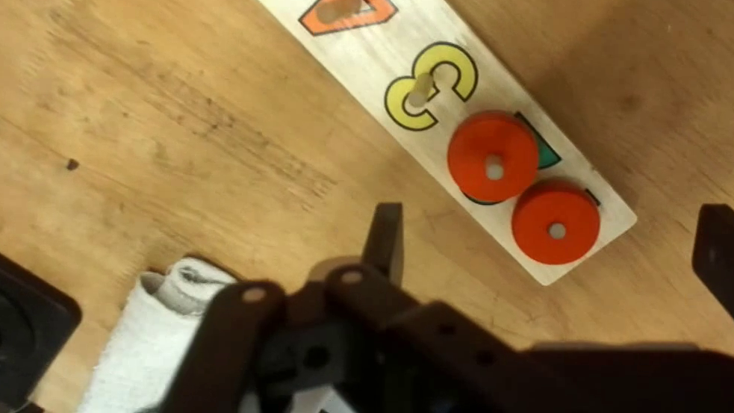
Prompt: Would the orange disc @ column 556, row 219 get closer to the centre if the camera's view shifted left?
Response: No.

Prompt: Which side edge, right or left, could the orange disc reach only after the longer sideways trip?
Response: Left.

